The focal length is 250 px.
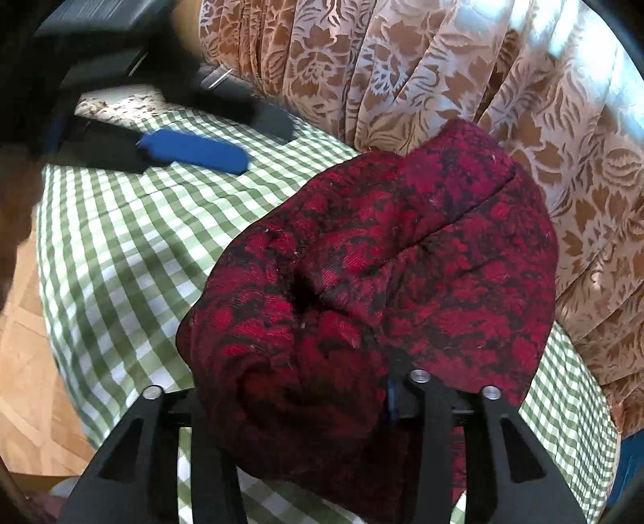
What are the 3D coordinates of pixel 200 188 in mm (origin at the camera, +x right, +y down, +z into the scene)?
(-152, -101, 272)

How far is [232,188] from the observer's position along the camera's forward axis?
289mm

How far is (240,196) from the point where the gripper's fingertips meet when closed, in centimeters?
21.8

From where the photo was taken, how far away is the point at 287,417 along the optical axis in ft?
0.210

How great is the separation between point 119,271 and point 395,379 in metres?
0.229

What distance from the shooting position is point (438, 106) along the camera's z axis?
1.005 feet

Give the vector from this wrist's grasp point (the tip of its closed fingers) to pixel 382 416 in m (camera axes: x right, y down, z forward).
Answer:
(0.019, 0.012, -0.060)

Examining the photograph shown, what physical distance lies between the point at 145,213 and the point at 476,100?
48.4 cm

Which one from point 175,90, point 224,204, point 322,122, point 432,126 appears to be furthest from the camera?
point 322,122

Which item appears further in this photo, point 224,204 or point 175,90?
point 224,204

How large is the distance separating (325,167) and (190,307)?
0.298 m

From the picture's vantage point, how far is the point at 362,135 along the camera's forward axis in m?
0.452

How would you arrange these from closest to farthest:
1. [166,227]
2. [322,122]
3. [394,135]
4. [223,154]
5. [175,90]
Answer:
[175,90] < [223,154] < [166,227] < [394,135] < [322,122]

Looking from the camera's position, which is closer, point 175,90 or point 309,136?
point 175,90

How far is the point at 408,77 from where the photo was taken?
0.311m

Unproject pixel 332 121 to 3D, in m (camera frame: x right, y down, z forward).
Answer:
(0.023, -0.327, 0.481)

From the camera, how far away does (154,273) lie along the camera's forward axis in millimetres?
181

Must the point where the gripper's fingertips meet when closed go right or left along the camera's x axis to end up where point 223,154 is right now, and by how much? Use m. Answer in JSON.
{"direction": "left", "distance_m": 0.054}

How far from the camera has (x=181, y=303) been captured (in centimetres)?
17.2

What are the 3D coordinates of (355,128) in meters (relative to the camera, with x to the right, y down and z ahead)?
(0.069, -0.291, 0.454)

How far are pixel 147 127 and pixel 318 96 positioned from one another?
0.377 meters

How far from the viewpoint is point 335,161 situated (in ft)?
1.302

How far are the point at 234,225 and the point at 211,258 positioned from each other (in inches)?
1.99

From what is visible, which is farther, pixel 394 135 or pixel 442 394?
pixel 394 135

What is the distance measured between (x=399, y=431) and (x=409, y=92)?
0.452 meters

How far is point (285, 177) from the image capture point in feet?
1.067

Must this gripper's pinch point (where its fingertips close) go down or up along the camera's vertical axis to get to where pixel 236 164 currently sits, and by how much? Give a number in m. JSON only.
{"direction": "up", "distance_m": 0.094}
